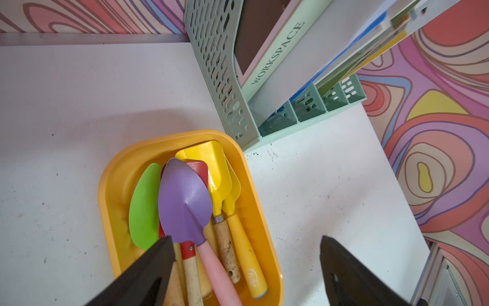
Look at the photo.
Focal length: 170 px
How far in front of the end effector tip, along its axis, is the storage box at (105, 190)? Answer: 6.8 cm
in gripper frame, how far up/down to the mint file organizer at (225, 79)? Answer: 6.0 cm up
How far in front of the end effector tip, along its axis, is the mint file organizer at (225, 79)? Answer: 21.7 cm
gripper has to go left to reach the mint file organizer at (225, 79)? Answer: yes
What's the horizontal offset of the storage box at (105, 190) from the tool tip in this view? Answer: 13.5 cm left
